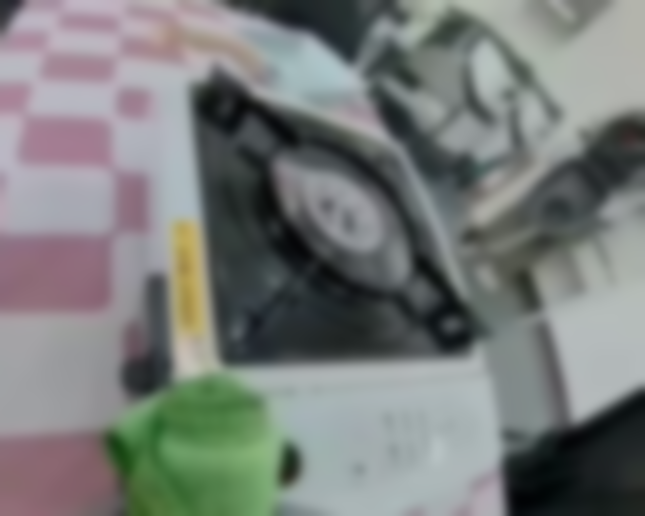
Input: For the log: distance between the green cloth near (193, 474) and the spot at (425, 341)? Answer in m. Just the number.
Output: 0.194
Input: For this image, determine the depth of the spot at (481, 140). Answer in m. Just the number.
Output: 2.603
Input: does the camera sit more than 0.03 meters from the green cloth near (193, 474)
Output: yes
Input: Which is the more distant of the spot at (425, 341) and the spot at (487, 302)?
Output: spot at (487, 302)
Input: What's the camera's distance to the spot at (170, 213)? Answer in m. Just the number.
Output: 0.155
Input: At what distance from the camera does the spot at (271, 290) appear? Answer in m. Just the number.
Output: 0.166
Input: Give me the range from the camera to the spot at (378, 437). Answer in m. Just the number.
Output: 0.158
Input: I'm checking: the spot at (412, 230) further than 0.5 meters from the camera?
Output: no
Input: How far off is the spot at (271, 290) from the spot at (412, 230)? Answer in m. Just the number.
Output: 0.153
